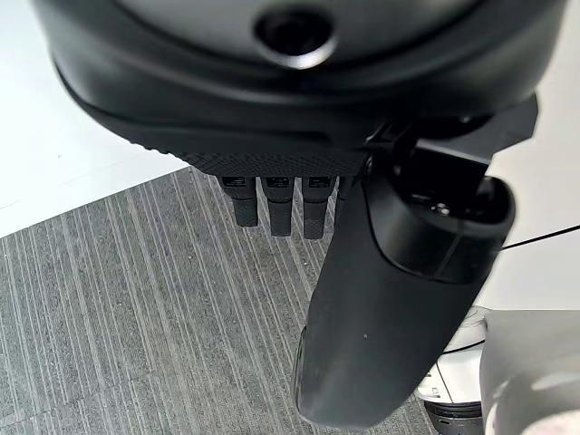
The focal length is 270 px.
please estimate depth for the spot at (352, 314)
Use a full sentence.
The spot at (352, 314) is at a depth of 72 mm.
I'd like the distance from the camera to the spot at (14, 338). Use a full sentence.
The distance from the camera to the spot at (14, 338) is 548 mm.
Check which of the spot at (497, 403) and the spot at (13, 177) is farther from the camera. Use a full sentence.
Of the spot at (497, 403) and the spot at (13, 177), the one farther from the camera is the spot at (13, 177).
What's the distance from my viewpoint to the spot at (127, 344)? Use a full sentence.
The distance between the lens and the spot at (127, 344) is 535 mm.
Report the depth value at the spot at (93, 250). Use a full sentence.
The range from the camera to the spot at (93, 250) is 581 mm.
